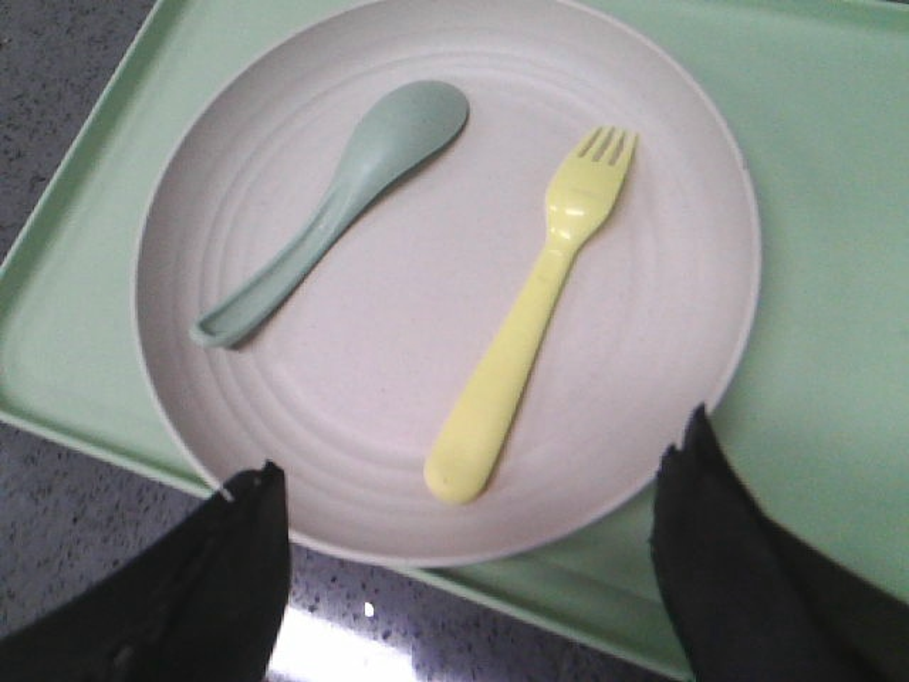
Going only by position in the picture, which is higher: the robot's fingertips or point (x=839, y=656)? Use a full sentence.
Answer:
The robot's fingertips are higher in the picture.
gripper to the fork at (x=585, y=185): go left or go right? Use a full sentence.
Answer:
The fork at (x=585, y=185) is positioned to the gripper's right.
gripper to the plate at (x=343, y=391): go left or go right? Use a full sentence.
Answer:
The plate at (x=343, y=391) is positioned to the gripper's left.
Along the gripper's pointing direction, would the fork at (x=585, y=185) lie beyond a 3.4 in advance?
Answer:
Yes.
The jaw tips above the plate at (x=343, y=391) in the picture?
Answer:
No.
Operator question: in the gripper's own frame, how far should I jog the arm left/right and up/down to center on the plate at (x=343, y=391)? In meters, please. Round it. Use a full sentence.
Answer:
To line the gripper up with the plate at (x=343, y=391) in its own frame, it should move 0.04 m left and 0.04 m down.
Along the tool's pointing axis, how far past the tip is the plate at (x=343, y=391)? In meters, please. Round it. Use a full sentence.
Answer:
Only counting the approach direction, the plate at (x=343, y=391) is forward of the fingertip plane by 0.14 m.
